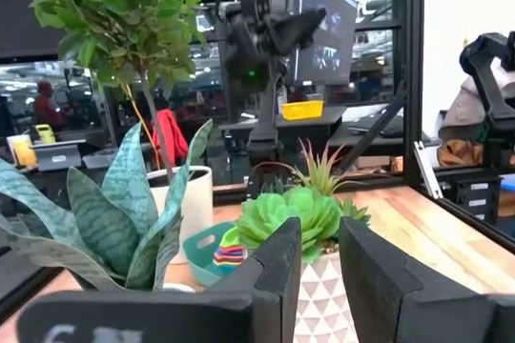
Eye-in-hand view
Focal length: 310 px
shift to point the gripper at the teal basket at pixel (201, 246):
14.7 cm to the left, then 21.1 cm down
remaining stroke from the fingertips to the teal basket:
31.3 cm
